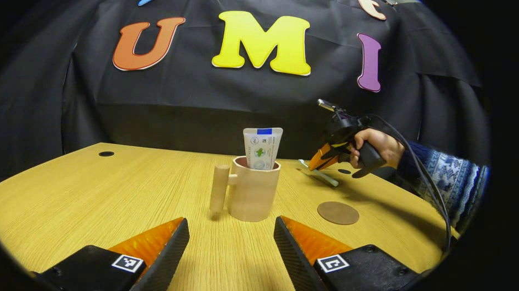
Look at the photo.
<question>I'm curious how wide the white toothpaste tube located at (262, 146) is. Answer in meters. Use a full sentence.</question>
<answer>For the white toothpaste tube located at (262, 146), the width is 0.040 m.</answer>
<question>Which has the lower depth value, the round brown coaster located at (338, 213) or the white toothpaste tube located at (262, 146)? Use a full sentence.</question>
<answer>Between the round brown coaster located at (338, 213) and the white toothpaste tube located at (262, 146), the one that comes first in depth is the white toothpaste tube.</answer>
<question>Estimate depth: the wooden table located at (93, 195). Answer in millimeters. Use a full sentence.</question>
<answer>Seen from the camera, the wooden table located at (93, 195) lies at a depth of 210 mm.</answer>
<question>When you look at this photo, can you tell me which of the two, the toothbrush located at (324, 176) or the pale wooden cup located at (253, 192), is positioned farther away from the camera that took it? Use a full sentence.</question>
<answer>Looking at the toothbrush located at (324, 176) and the pale wooden cup located at (253, 192), the one further back is the toothbrush.</answer>
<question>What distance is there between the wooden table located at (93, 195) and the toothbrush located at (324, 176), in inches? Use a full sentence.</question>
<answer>The 3D distance between the wooden table located at (93, 195) and the toothbrush located at (324, 176) comes to 20.8 in.</answer>
